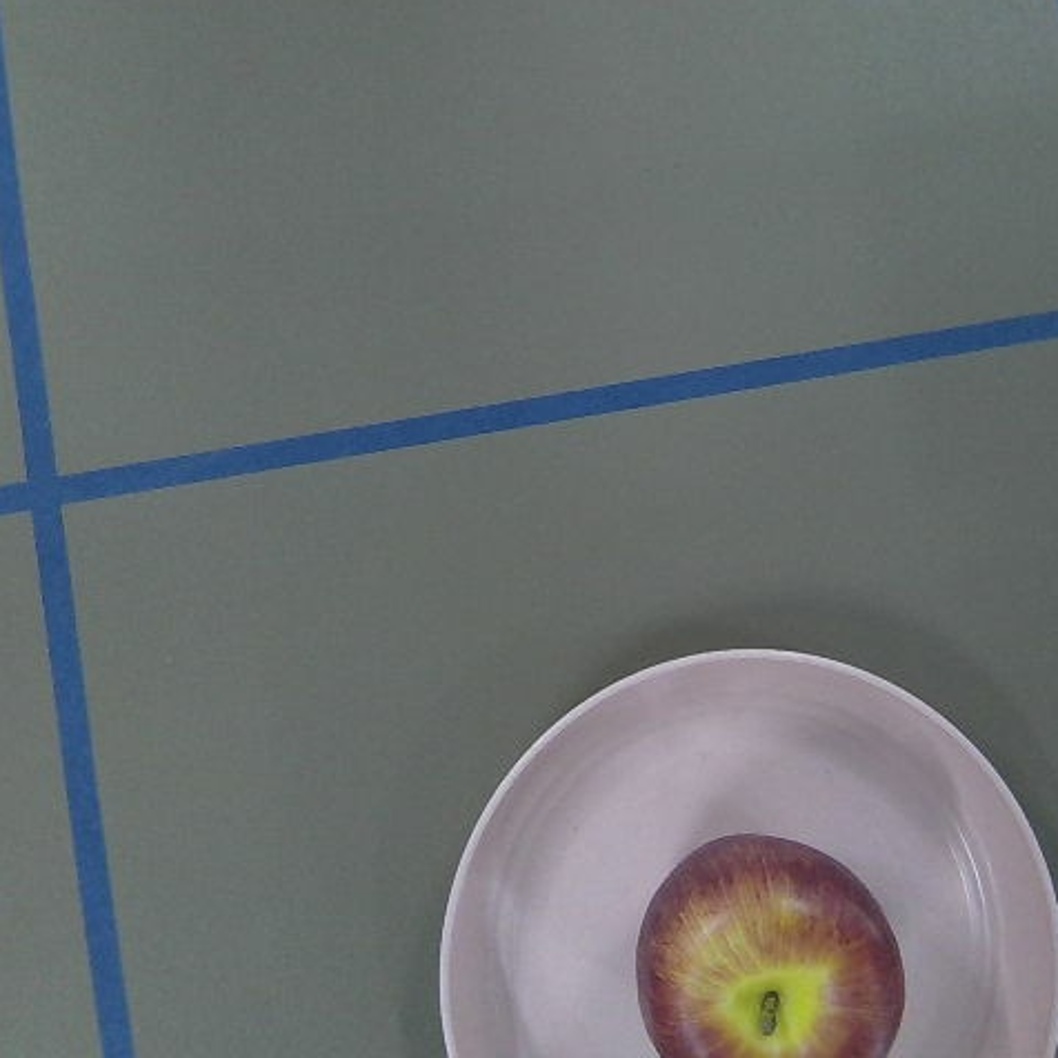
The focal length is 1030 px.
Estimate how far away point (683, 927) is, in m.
0.289
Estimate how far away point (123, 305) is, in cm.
36.5
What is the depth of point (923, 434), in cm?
37.7
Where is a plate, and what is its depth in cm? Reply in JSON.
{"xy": [714, 745], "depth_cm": 35.5}
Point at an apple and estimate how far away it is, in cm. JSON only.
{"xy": [767, 952], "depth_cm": 28.3}
